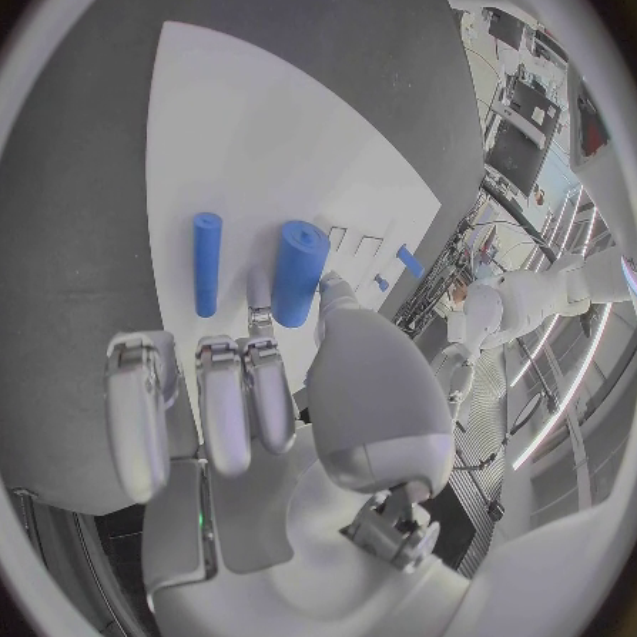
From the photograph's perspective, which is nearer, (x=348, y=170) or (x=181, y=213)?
(x=181, y=213)

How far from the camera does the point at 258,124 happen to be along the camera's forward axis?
7.3 cm

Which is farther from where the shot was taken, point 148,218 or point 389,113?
point 389,113

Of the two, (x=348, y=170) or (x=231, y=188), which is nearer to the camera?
(x=231, y=188)

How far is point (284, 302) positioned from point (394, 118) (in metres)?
0.15

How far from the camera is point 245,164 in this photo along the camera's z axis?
82mm

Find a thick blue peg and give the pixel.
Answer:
(298,272)

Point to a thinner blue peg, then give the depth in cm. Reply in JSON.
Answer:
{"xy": [205, 262], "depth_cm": 8.6}

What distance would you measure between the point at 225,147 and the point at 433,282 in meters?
0.79

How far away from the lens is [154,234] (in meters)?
0.07

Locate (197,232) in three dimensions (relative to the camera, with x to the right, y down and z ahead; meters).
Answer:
(-0.058, -0.033, 0.077)

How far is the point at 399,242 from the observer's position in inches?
10.24

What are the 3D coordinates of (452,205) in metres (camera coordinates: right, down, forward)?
(0.313, -0.206, 0.356)

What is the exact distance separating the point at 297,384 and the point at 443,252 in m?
0.60

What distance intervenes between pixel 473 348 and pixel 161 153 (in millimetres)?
449

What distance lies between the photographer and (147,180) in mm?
55

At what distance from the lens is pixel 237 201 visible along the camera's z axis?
0.09 metres

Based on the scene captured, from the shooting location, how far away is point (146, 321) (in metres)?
0.10

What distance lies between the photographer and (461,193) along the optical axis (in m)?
0.34
